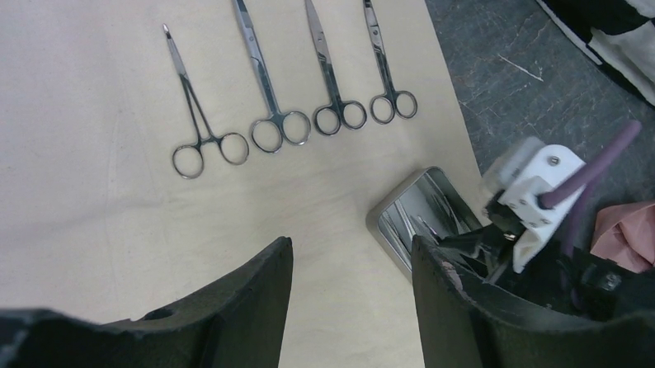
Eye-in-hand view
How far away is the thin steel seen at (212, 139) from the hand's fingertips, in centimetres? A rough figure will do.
21 cm.
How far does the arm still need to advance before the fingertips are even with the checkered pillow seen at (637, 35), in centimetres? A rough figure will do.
29 cm.
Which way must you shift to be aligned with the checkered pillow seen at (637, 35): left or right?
Right.
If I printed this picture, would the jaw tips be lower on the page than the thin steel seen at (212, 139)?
Yes.
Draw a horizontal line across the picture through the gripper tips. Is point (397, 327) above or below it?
Below.
